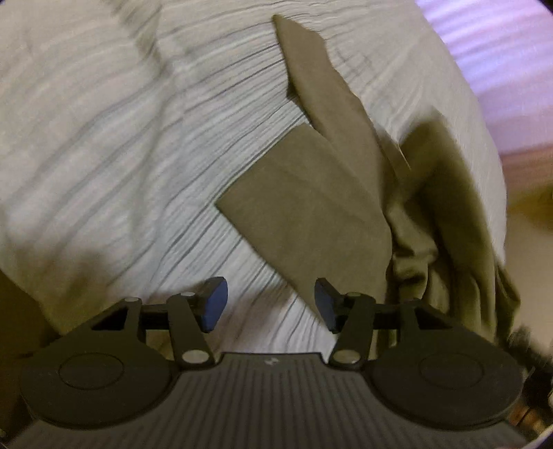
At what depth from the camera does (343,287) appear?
0.669 feet

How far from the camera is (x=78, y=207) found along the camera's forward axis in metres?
0.110

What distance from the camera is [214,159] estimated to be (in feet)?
0.526

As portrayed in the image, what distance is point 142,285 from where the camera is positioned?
127 mm

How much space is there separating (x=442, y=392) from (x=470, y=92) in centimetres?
121.2

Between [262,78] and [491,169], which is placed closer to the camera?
[262,78]

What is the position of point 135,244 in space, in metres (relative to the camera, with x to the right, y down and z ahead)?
(-0.076, 0.009, 0.127)

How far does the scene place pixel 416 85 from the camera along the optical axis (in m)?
0.395

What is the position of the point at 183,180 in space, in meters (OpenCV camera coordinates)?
(-0.055, -0.028, 0.147)

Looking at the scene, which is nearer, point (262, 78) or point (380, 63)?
point (262, 78)

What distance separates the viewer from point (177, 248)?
14.0cm

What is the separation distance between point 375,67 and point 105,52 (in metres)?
0.351

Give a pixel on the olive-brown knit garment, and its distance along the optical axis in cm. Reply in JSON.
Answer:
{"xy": [321, 214], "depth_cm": 19.9}

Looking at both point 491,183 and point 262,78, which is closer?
point 262,78

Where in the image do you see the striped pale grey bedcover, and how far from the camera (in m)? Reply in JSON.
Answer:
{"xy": [121, 145], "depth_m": 0.125}

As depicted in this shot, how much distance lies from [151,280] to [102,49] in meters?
0.160

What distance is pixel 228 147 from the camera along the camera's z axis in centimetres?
16.7

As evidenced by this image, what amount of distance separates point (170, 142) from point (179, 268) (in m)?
0.077

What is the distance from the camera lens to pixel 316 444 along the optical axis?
0.035 m
